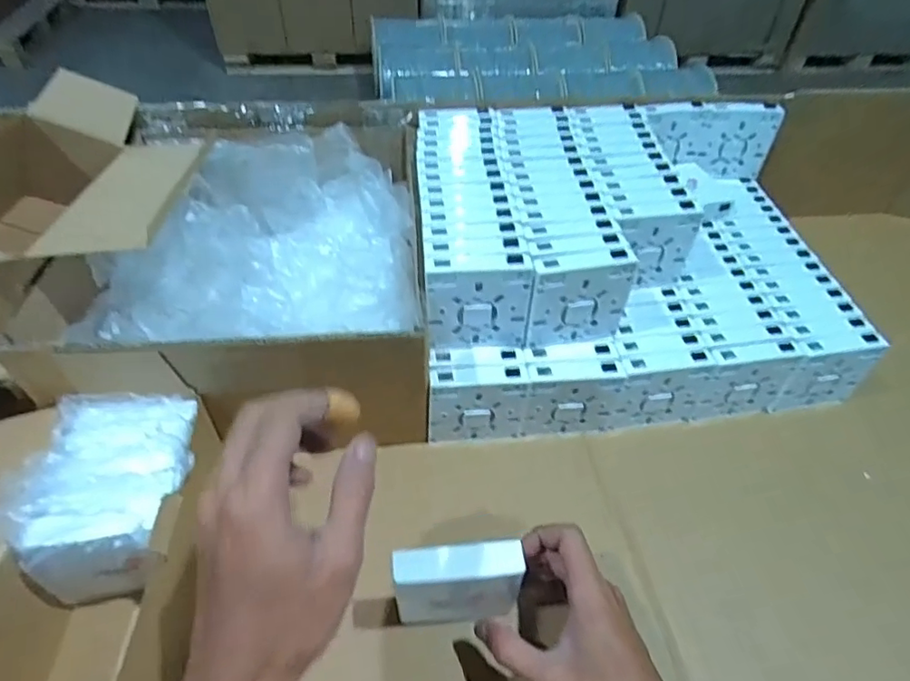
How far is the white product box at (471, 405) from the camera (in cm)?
49.5
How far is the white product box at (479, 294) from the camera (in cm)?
46.5
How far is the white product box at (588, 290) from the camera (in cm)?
47.1
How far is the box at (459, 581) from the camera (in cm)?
38.4
